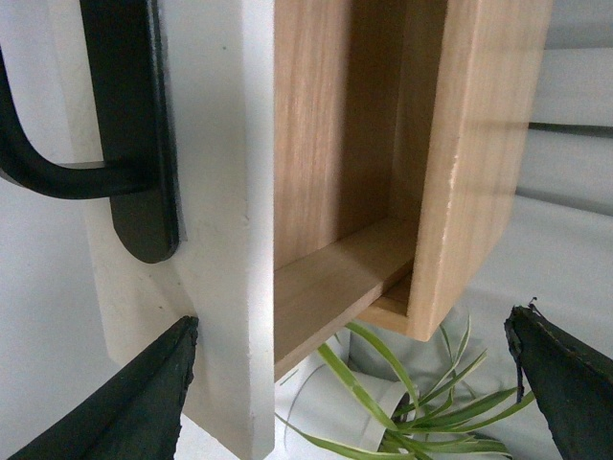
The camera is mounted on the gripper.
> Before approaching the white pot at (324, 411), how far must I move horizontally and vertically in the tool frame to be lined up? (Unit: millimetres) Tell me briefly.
It's 13 mm to the right and 363 mm down.
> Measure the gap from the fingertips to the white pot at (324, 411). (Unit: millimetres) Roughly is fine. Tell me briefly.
roughly 429 mm
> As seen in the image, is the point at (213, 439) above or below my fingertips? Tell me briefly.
The point at (213, 439) appears below the fingertips in the image.
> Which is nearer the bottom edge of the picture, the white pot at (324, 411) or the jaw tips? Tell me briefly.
The white pot at (324, 411) is nearer the bottom of the picture than the jaw tips.
